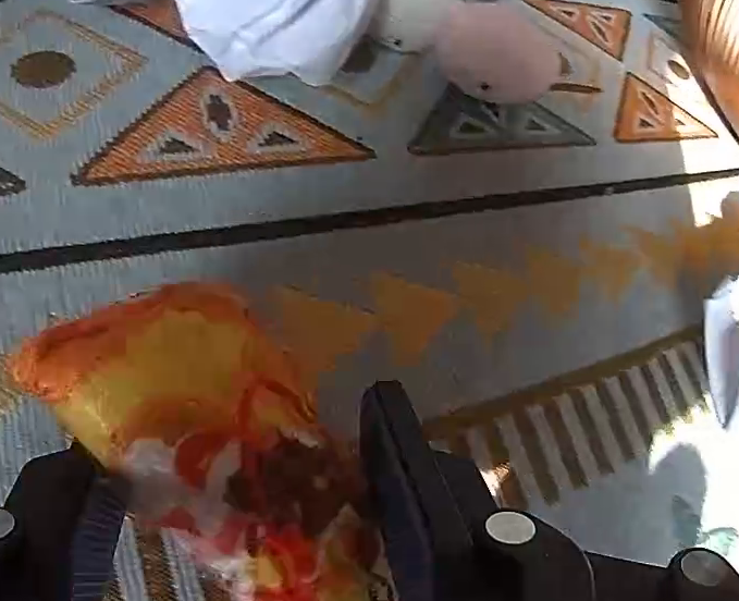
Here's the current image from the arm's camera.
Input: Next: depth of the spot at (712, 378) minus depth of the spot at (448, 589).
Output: 0.101 m
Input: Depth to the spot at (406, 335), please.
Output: 0.167 m
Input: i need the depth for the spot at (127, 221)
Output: 0.153 m
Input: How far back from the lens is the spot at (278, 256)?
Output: 0.164 m
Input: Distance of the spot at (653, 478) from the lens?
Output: 0.174 m
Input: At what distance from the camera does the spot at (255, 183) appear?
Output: 0.173 m
